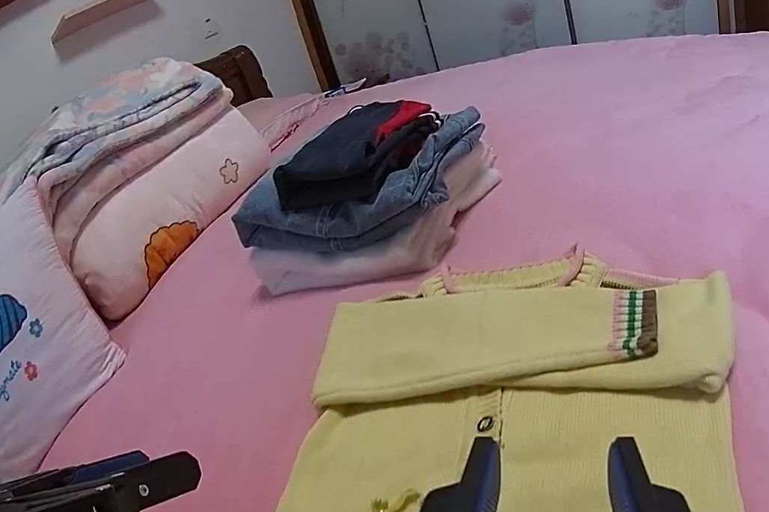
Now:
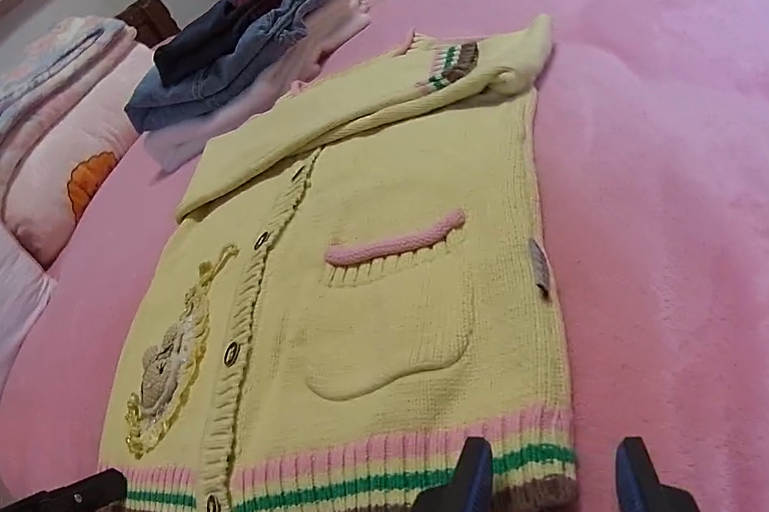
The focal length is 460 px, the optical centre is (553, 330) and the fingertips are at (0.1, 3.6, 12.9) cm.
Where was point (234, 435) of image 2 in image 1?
out of view
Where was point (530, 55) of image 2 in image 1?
[725, 346]
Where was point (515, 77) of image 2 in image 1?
[717, 381]
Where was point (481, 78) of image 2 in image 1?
[686, 374]
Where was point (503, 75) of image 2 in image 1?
[708, 378]
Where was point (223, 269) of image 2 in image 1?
out of view
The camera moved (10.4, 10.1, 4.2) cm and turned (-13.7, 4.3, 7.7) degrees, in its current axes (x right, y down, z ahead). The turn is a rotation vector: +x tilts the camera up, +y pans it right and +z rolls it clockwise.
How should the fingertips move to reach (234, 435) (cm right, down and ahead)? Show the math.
In image 1: out of view, so can't triangulate
Depth by eye: about 16.2 cm
Right of the camera: about -14.0 cm
Down from the camera: about 4.6 cm
From the fingertips = (right, down, depth) - fingertips = (-14.0, 4.6, 16.2) - (0.1, 3.6, 12.9) = (-14.1, 1.0, 3.3) cm
Is that point where the fingertips would close? no
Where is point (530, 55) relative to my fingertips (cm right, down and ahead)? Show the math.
In image 1: (725, 346)
Lens distortion: too large to triangulate
Depth by eye: about 26.5 cm
Right of the camera: about -1.5 cm
Down from the camera: about -18.3 cm
From the fingertips = (right, down, depth) - fingertips = (-1.5, -18.3, 26.5) - (0.1, 3.6, 12.9) = (-1.6, -21.9, 13.6) cm
Is that point where the fingertips would close? no
